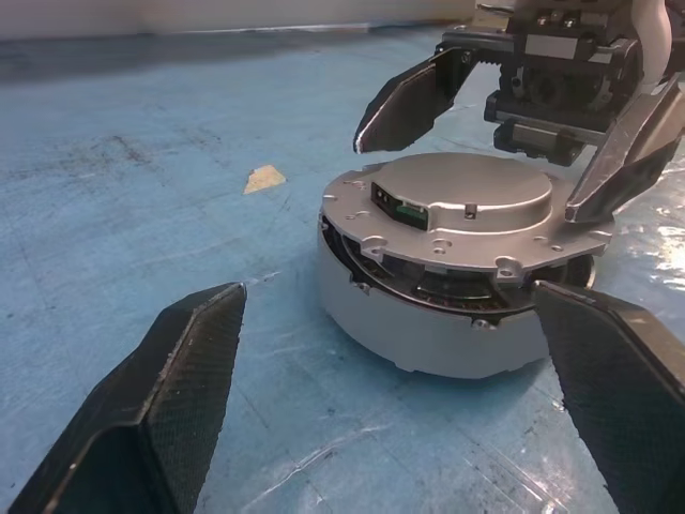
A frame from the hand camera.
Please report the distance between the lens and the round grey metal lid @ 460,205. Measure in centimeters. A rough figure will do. 12
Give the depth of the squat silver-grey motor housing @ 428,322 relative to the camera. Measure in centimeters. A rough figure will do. 12
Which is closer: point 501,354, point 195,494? point 195,494
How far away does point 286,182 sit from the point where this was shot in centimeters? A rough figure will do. 24
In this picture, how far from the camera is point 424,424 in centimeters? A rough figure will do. 12
